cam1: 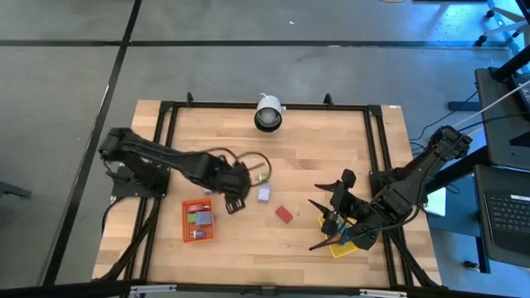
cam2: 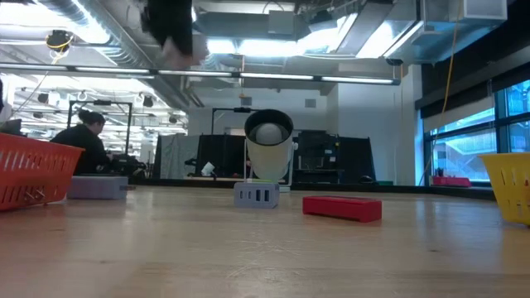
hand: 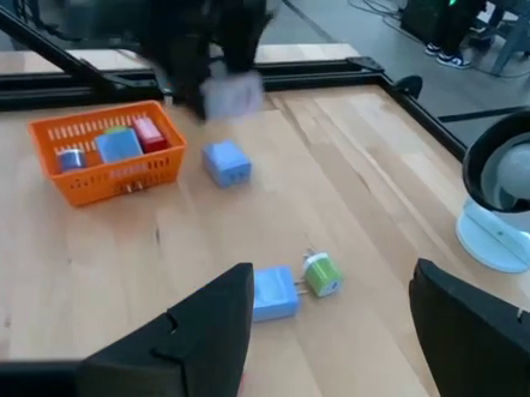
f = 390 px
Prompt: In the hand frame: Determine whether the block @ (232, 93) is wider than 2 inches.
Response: no

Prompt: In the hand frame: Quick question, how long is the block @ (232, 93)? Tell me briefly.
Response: 2.0 inches end to end.

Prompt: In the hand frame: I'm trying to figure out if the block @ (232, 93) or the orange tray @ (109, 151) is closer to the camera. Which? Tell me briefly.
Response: The block sits closer.

